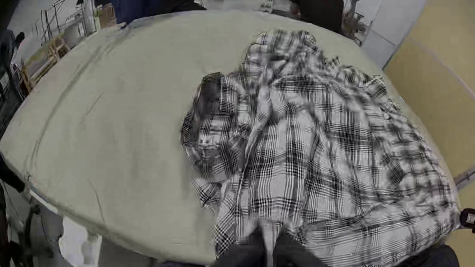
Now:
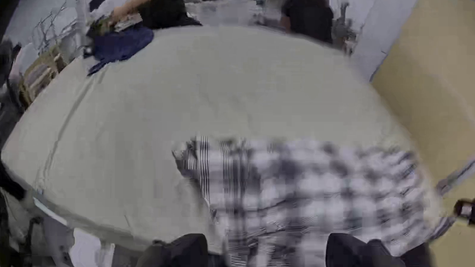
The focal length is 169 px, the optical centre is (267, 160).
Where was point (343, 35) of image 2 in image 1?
[353, 28]
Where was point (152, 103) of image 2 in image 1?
[143, 79]
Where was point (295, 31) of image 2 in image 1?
[305, 21]
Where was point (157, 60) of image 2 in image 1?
[156, 39]
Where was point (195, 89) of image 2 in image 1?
[191, 64]
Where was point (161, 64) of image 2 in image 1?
[159, 42]
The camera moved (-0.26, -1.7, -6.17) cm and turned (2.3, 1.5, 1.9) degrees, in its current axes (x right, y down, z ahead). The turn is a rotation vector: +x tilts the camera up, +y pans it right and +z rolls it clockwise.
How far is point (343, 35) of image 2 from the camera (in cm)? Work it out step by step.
Same point in image 1: (353, 28)
Lens distortion: too large to triangulate
Estimated depth ≈ 286.6 cm
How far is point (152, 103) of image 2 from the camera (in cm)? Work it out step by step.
Same point in image 1: (143, 79)
Lens distortion: too large to triangulate
Estimated depth ≈ 33.5 cm
